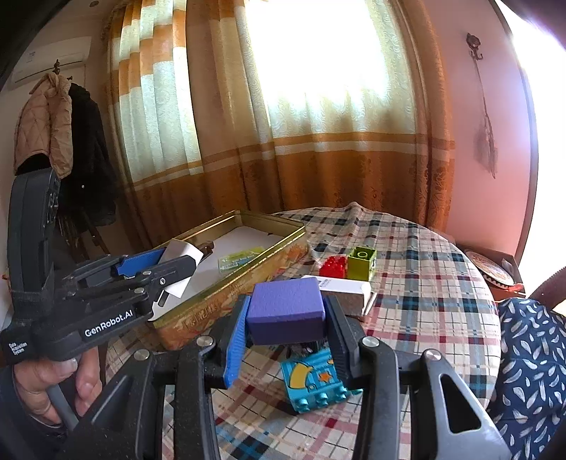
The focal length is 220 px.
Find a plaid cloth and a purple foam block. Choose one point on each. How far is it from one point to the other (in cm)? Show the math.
Plaid cloth: at (435, 300), depth ~ 21.2 cm
Purple foam block: at (286, 312), depth ~ 10.2 cm
Gap across the image ~ 18.5 cm
Depth gap = 21.2 - 10.2 = 11.0 cm
Straight-line distance = sqrt(gap across the image**2 + depth gap**2) = sqrt(18.5**2 + 11.0**2) = 21.5 cm
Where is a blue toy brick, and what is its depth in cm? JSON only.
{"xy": [313, 385], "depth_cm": 13.9}
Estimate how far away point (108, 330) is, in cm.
8.0
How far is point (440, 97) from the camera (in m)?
0.393
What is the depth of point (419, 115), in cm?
46.3
